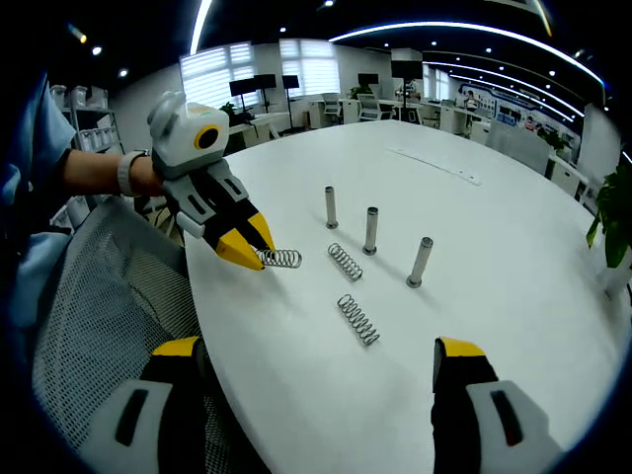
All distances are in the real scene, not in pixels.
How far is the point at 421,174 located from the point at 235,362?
486 millimetres

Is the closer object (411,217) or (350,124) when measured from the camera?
(411,217)

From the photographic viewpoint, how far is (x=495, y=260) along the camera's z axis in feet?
0.701

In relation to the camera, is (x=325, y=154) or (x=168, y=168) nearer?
(x=168, y=168)

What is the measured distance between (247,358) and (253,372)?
1.5 centimetres

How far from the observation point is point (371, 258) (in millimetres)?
245

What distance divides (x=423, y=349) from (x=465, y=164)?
571mm

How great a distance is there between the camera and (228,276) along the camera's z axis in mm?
244

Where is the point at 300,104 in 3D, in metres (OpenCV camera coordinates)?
(-0.450, -3.279, 4.066)

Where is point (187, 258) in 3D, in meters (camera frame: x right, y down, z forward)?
(-0.205, 0.021, 0.276)

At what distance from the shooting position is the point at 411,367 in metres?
0.144

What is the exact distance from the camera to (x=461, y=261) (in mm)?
222

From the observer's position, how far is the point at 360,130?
0.790 m

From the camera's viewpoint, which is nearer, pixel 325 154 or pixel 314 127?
pixel 325 154

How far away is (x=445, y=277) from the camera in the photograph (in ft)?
0.683

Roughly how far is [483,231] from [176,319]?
0.469m

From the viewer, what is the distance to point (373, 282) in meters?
0.218

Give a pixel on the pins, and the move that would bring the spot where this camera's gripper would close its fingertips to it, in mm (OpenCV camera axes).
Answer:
(371, 229), offset (53, -79, 101)

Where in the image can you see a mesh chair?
[88, 295]
